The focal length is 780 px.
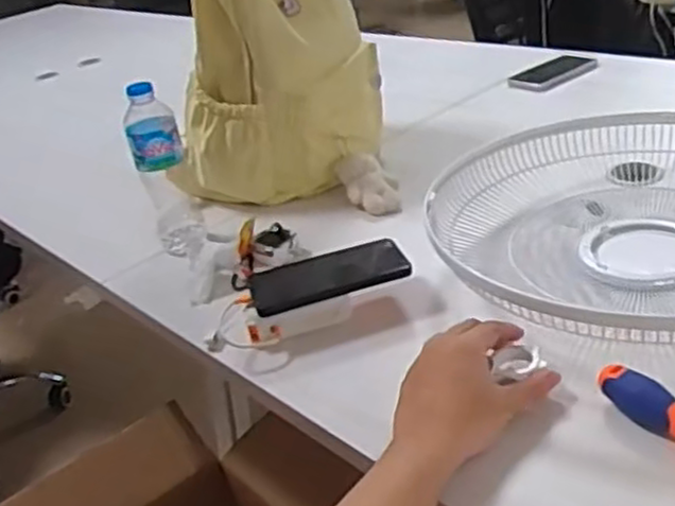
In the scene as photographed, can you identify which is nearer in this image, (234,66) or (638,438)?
(638,438)

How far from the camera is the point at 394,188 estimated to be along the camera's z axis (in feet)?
3.487

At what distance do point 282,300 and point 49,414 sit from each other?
1580mm

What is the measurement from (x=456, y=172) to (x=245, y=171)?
320 mm

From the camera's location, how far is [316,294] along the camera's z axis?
82.9cm

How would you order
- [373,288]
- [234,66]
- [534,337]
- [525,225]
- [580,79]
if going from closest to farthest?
[534,337]
[373,288]
[525,225]
[234,66]
[580,79]

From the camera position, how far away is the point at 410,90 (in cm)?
148.3

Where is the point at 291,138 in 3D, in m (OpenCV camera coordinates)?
(-0.064, -0.159, 1.085)

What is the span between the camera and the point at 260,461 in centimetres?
109.2

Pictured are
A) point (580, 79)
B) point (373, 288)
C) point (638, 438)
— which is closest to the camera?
point (638, 438)

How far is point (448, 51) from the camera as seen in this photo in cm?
154.2

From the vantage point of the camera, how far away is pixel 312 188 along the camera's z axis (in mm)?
1139

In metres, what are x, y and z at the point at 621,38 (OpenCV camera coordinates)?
(0.764, -0.577, 2.082)

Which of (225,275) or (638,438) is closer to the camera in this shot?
(638,438)

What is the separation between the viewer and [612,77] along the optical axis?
1400 millimetres

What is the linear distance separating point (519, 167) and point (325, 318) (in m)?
0.360

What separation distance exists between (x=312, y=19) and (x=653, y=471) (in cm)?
73.8

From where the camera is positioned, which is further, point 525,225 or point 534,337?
point 525,225

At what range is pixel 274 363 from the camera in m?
0.791

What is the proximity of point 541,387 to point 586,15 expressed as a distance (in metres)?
1.709

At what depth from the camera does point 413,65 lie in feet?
4.888

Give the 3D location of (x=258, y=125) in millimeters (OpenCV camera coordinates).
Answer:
(-108, -174, 1073)

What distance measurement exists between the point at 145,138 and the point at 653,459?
68.2cm
